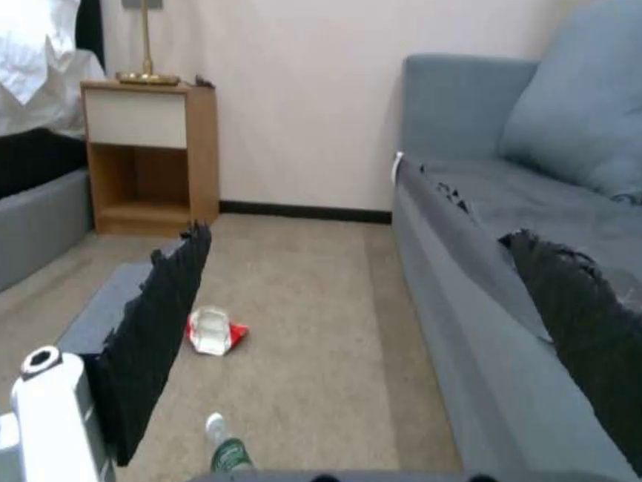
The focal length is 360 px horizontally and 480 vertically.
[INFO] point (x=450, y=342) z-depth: 66 centimeters.
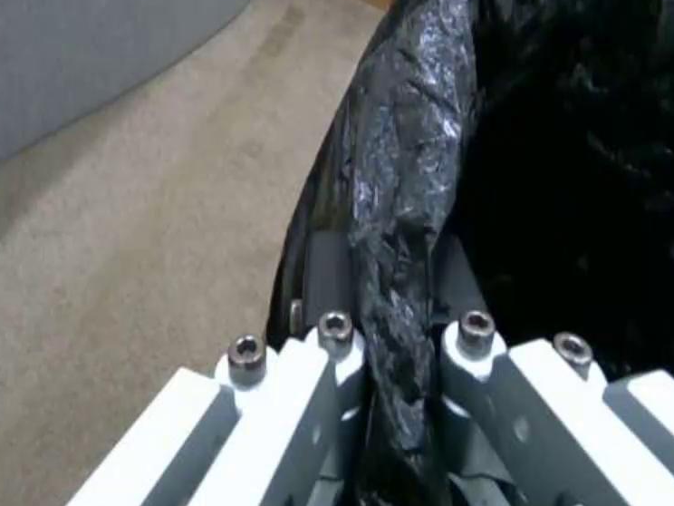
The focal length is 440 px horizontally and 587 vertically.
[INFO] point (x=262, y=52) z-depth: 90 centimeters.
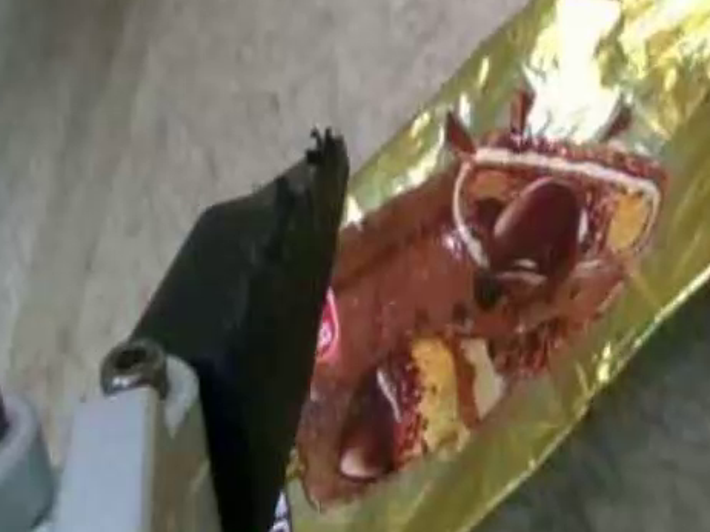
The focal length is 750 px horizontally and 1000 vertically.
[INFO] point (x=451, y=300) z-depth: 14 centimeters.
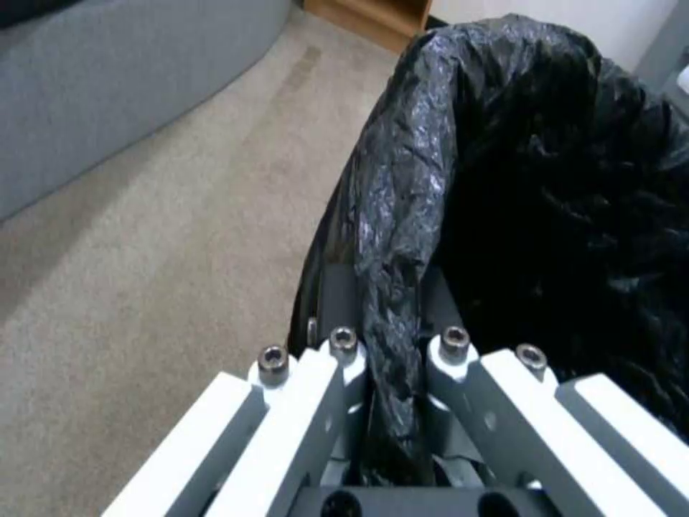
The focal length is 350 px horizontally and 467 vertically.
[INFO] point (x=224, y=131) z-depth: 68 centimeters.
